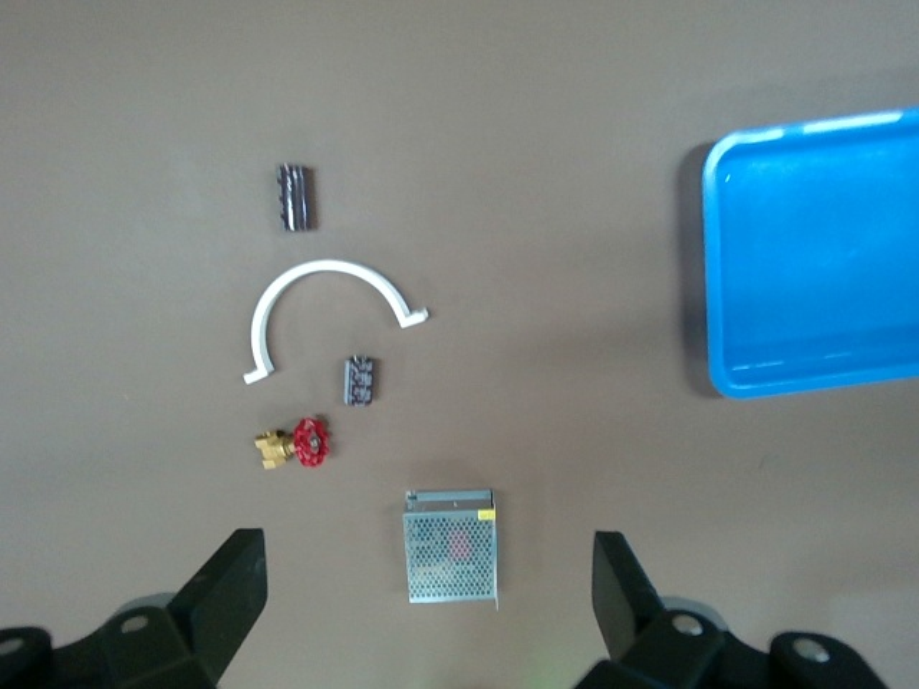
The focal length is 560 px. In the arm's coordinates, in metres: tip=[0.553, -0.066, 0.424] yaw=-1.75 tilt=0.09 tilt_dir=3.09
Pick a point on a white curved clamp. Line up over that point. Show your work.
White curved clamp: pixel (407, 316)
Spot straight below the gripper: (449, 337)
Offset right in the image ≈ -0.042 m
Offset up in the image ≈ 0.025 m
Image right, in the arm's axes = (cos(yaw), sin(yaw)) = (cos(-1.75), sin(-1.75)) = (-0.178, -0.984)
Image up, in the arm's axes = (-sin(yaw), cos(yaw)) = (0.984, -0.178)
Move = offset right × image right + offset up × image up = -0.042 × (-0.178, -0.984) + 0.025 × (0.984, -0.178) = (0.032, 0.037) m
Goal = tip + move = (0.553, -0.066) + (0.032, 0.037) = (0.585, -0.029) m
Length of the move = √(0.032² + 0.037²) = 0.049 m
Lined up before the move (within 0.02 m)? 0.049 ≥ 0.02, so no
